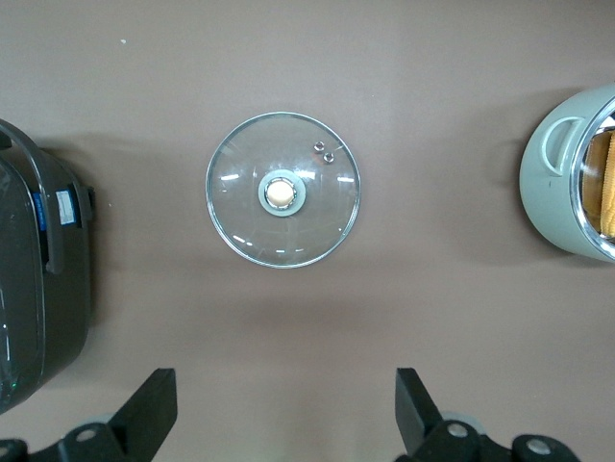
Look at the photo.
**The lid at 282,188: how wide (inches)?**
Approximately 9.4 in.

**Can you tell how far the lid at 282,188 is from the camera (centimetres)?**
Somewhere near 52.7 cm.

